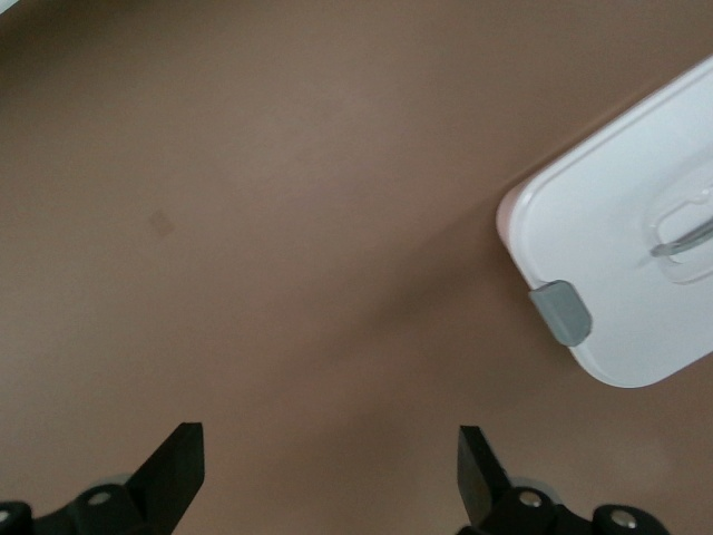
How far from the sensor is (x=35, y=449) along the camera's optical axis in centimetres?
59.9

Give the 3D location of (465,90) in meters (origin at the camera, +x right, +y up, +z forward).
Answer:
(0.123, 0.212, 0.503)

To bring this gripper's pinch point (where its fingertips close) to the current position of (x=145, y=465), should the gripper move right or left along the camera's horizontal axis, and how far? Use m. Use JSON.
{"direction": "left", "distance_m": 0.050}

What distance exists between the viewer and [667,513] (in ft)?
2.02

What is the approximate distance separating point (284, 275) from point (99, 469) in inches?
15.41

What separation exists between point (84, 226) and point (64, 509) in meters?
0.52

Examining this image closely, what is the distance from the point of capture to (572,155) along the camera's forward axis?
37.3 cm

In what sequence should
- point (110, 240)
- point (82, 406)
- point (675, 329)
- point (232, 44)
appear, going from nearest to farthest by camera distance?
point (675, 329) < point (232, 44) < point (110, 240) < point (82, 406)

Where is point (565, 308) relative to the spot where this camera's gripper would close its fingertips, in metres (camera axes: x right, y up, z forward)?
(0.201, 0.029, 0.235)

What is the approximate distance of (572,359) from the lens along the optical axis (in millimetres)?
569

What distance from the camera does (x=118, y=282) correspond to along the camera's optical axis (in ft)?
1.80

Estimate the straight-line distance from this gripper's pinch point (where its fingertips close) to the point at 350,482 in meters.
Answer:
0.50

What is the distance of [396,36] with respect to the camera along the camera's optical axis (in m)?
0.49

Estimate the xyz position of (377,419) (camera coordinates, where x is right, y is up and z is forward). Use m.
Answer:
(0.023, -0.201, 0.588)

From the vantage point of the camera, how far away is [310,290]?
21.72 inches

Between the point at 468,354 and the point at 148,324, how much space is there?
0.42 m

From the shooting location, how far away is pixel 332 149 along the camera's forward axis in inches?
20.35

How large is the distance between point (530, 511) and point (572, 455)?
0.59 metres

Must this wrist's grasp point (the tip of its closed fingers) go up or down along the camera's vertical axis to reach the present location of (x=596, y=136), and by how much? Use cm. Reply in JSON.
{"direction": "up", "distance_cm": 18.0}

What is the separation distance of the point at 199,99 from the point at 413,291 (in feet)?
1.14

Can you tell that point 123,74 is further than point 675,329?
Yes

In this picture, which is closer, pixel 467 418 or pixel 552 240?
pixel 552 240

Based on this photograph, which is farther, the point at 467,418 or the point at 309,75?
the point at 467,418

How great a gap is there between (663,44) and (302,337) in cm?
55.2

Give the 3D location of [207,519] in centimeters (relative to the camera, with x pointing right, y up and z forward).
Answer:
(-22.1, -35.9, 62.1)

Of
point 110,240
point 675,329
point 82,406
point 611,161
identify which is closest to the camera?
point 611,161

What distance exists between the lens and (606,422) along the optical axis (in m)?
0.59
